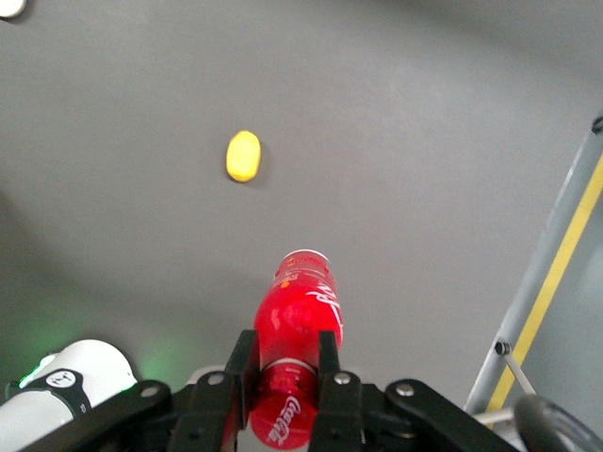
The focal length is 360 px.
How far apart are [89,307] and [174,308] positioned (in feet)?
0.52

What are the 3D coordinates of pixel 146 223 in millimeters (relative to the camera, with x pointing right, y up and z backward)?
(-282, 5, -639)

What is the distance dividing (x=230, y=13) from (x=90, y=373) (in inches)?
25.76

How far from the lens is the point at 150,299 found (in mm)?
654

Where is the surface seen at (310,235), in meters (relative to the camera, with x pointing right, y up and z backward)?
(0.008, -0.017, -0.643)

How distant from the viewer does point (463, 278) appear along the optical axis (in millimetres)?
654

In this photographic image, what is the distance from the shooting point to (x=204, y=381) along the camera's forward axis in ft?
0.35

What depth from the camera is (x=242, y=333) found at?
15.0 cm

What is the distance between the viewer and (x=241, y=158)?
23.06 inches

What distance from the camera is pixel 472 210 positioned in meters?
0.64

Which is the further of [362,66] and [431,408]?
[362,66]

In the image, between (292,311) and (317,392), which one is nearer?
(317,392)

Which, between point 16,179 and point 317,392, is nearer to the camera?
point 317,392

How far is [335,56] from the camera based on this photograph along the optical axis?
1.999ft

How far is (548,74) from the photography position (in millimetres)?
615

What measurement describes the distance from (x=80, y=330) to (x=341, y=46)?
0.69 m

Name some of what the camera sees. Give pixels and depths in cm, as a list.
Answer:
- coke bottle (297, 349): 15.7 cm
- table (396, 141): 62.6 cm

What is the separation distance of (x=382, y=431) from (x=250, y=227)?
55.9 centimetres
